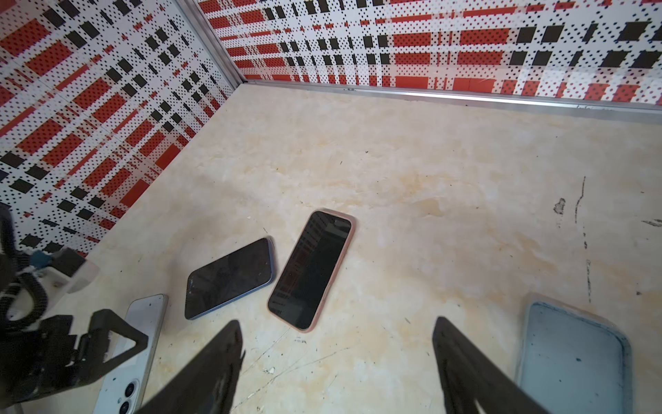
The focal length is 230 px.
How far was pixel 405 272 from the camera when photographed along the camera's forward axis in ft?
0.944

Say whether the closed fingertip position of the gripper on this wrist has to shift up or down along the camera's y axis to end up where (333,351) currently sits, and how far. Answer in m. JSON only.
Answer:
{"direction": "down", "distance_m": 0.111}

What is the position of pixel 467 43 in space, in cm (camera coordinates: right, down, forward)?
(21.9, -24.7, 38.5)

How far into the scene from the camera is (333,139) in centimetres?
44.2

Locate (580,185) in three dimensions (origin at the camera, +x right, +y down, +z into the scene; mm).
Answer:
(295, -19, 279)

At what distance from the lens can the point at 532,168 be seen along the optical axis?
30.6 centimetres

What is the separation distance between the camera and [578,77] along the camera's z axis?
35.0 cm

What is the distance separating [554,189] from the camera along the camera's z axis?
11.25 inches

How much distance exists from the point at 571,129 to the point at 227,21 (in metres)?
0.717

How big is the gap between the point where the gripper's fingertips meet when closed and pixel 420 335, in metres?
0.201

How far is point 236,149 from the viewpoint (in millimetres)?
519

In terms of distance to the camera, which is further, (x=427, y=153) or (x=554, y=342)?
(x=427, y=153)

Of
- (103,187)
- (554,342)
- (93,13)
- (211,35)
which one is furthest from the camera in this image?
(211,35)

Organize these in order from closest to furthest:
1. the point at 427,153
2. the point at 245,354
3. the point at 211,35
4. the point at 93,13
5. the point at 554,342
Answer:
the point at 554,342 < the point at 245,354 < the point at 427,153 < the point at 93,13 < the point at 211,35

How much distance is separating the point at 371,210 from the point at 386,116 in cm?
18.8

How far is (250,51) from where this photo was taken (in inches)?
24.31

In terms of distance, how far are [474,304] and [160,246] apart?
511 mm

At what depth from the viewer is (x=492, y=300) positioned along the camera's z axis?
249 mm

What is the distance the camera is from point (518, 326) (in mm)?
232

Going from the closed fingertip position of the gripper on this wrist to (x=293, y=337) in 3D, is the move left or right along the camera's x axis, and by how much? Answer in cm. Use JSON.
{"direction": "left", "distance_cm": 5.0}

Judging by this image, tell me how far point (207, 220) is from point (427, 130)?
1.382ft

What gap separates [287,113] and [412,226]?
14.83 inches

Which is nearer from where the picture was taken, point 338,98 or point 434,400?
point 434,400

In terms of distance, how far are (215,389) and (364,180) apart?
0.324 m

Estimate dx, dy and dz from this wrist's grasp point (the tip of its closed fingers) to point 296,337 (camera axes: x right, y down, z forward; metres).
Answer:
(-0.047, 0.107, 0.193)

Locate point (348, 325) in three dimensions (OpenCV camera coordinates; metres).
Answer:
(0.016, 0.137, 0.277)

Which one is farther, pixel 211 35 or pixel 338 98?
pixel 211 35
